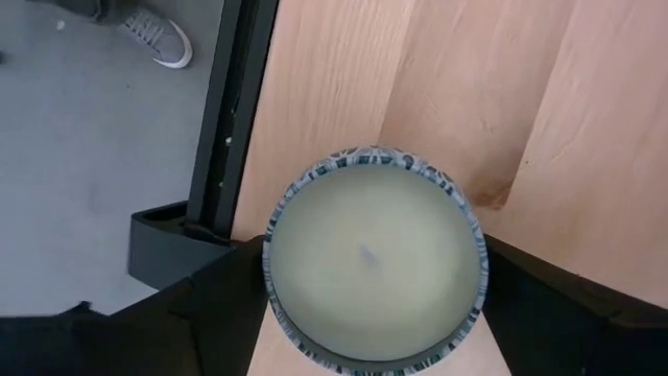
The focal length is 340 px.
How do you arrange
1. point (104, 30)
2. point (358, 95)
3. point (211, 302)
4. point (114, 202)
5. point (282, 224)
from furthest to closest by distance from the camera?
1. point (114, 202)
2. point (104, 30)
3. point (358, 95)
4. point (282, 224)
5. point (211, 302)

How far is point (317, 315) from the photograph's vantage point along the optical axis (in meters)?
0.10

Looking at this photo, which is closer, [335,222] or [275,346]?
[335,222]

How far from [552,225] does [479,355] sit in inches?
2.10

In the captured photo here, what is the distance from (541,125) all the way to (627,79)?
2.7 centimetres

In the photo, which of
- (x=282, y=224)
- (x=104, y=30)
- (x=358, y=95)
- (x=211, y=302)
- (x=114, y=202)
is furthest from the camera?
(x=114, y=202)

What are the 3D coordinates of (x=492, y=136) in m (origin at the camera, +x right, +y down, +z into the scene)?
(0.051, -0.018, 0.110)

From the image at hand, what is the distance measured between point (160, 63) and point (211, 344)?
1.14m

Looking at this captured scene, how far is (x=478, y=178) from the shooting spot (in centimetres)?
11.3

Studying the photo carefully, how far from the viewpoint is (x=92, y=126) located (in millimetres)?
1076

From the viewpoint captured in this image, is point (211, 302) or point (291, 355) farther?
point (291, 355)

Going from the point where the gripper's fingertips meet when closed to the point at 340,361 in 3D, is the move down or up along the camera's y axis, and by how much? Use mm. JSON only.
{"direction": "down", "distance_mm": 28}

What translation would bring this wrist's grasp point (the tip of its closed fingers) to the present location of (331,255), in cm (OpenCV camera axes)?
(-1.2, 0.0, -1.6)

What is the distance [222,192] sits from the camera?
130mm

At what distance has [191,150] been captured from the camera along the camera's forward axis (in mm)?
1038

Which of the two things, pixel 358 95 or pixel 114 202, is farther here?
pixel 114 202

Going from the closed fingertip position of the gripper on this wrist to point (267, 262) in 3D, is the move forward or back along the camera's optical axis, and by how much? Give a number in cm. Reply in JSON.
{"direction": "back", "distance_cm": 1.9}

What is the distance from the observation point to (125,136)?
3.485 feet

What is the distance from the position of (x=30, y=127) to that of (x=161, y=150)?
1.583 ft

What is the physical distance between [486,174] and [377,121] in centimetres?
4.1

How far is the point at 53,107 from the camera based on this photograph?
1087 millimetres

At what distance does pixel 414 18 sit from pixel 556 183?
0.232 feet

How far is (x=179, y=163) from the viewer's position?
3.443 ft

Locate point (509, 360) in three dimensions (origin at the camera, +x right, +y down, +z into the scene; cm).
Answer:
(4.4, 4.3, 8.3)

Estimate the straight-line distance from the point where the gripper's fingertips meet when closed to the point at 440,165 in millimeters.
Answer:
37

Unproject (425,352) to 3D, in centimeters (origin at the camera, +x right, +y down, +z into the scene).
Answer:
(2.4, 4.3, 8.9)

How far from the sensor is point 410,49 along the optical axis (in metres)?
0.11
